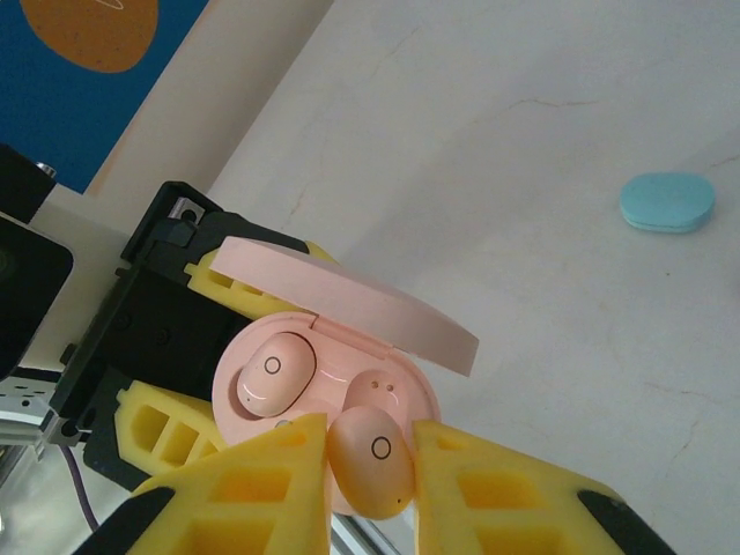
With pixel columns counted from the left edge, is the light blue oval case at pixel [666, 202]'s column minus the centre column negative or positive?
positive
If the image is read out row by row starting from the top, is the lid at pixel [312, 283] reached after the pink earbud at pixel [281, 367]?
no
If the light blue oval case at pixel [666, 202] were shoved to the left across the picture, would it head toward the edge or the middle?
the middle
